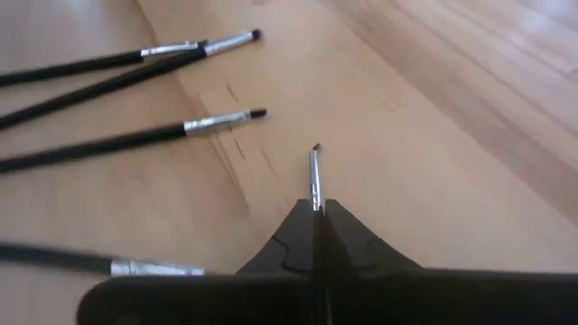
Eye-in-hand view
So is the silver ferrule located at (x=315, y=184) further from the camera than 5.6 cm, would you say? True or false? true
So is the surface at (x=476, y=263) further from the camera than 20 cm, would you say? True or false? false
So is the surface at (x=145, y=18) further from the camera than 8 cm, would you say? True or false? true
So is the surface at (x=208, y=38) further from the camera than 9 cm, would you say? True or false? true
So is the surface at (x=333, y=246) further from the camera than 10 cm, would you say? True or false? false
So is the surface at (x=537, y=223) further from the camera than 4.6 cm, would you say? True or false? true
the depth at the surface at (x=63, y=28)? around 15.6 cm
